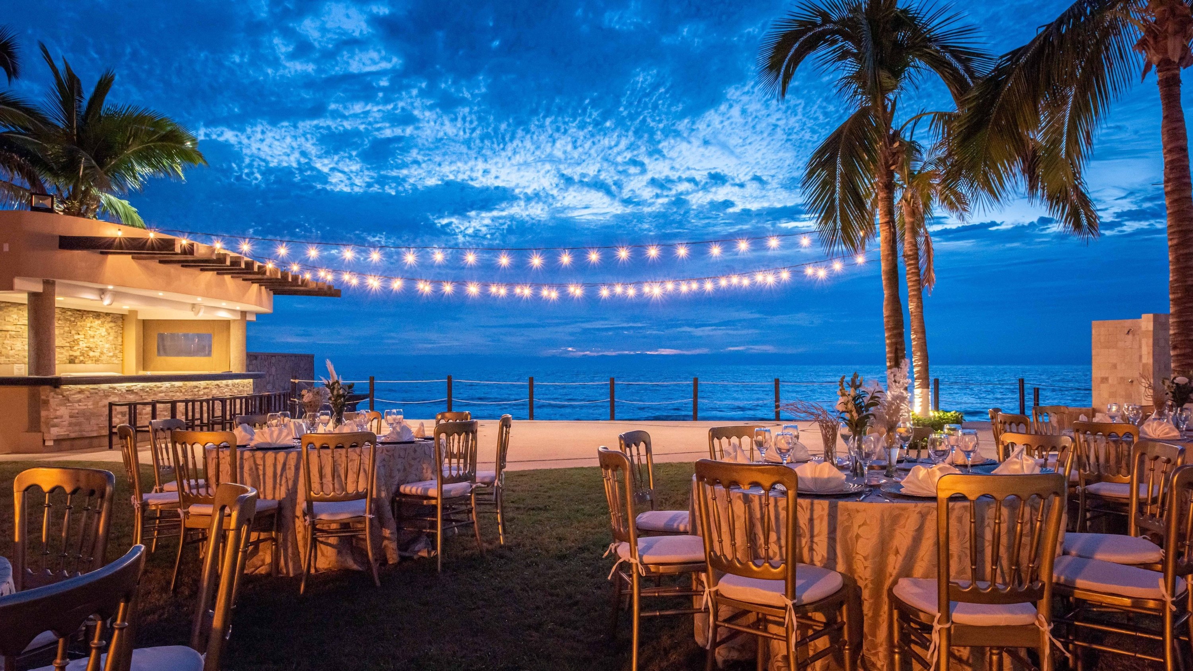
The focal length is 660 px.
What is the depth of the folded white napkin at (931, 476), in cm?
265.0
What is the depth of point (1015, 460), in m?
2.78
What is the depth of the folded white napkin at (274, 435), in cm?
452.7
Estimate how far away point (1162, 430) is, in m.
4.71
